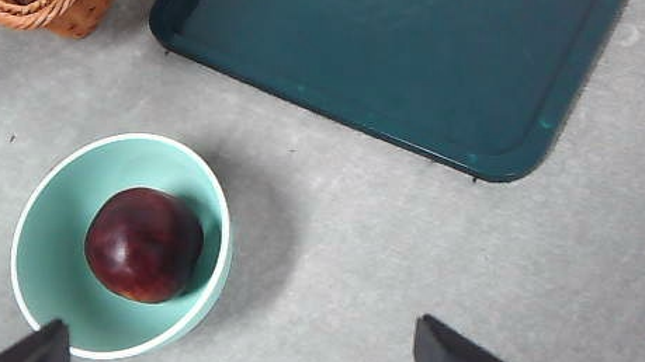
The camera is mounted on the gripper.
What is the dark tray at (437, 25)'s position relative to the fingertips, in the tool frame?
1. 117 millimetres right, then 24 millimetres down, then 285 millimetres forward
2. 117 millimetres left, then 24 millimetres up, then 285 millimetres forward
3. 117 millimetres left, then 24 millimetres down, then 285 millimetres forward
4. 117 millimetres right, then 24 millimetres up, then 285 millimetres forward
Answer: 4.
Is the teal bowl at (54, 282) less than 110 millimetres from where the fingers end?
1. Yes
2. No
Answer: 2.
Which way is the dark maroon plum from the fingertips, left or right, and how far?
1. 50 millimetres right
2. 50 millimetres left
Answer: 2.
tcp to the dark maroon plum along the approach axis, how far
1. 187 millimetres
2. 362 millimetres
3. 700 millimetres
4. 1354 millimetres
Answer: 1.
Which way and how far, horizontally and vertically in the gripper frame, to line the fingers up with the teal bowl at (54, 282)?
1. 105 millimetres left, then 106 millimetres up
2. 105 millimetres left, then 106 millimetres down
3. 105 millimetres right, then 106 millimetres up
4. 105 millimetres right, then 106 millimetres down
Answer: 2.
